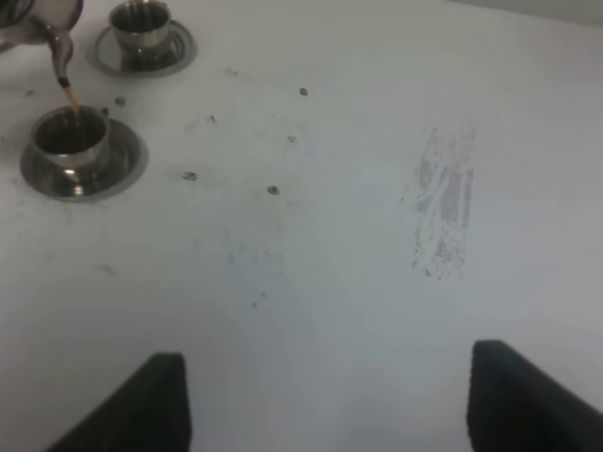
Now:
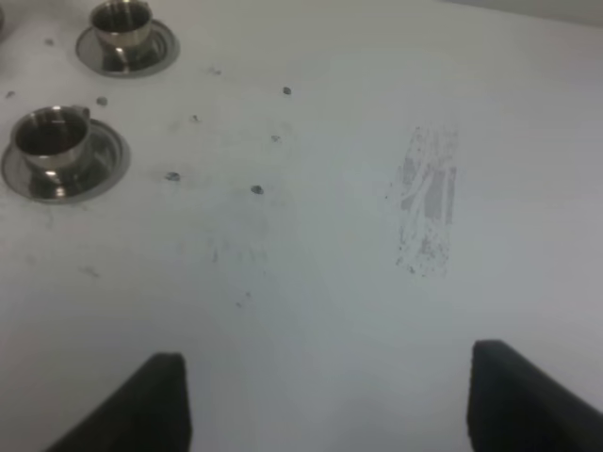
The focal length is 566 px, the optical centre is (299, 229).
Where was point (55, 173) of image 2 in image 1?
[73, 172]
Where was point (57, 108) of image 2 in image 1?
[77, 108]
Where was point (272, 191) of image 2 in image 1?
[288, 192]
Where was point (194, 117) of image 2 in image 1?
[211, 117]
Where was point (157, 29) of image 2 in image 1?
[176, 30]
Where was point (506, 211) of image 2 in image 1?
[523, 214]
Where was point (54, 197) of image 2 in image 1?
[72, 195]
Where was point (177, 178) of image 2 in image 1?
[194, 178]
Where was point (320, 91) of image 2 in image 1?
[337, 93]
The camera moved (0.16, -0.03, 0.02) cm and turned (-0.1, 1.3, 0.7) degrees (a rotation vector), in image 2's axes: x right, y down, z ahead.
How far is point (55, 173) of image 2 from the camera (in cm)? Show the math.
Match in image 1: (73, 172)
Lens distortion: small
Without the rotation = (73, 172) rotated by (0.1, -1.3, -0.7) degrees = (57, 173)
Parallax in x = 57 - 55 = 2 px, too small to triangulate
Depth by eye ≈ 40.0 cm
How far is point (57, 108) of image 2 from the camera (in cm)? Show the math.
Match in image 1: (77, 108)
Lens distortion: small
Without the rotation = (77, 108) rotated by (0.1, -1.3, -0.7) degrees = (60, 109)
Parallax in x = 60 - 57 = 3 px, too small to triangulate
Depth by eye ≈ 42.0 cm
